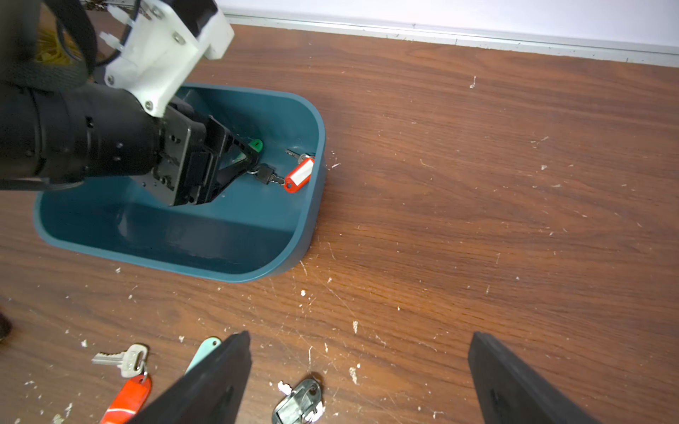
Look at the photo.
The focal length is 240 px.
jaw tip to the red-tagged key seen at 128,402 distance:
252 mm
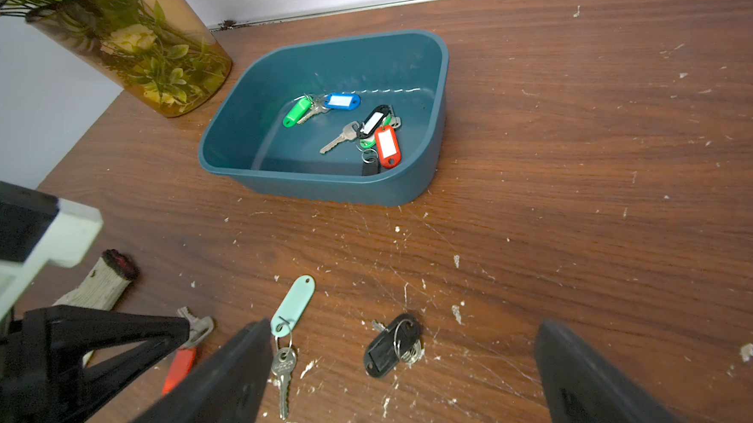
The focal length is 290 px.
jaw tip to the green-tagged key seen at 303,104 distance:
336 mm
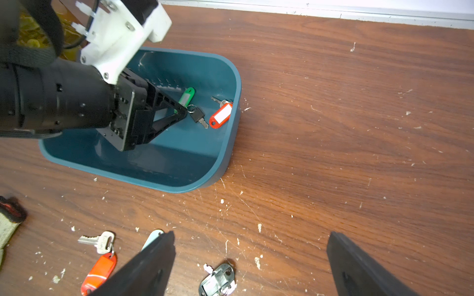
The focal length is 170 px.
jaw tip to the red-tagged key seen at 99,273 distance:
240 mm
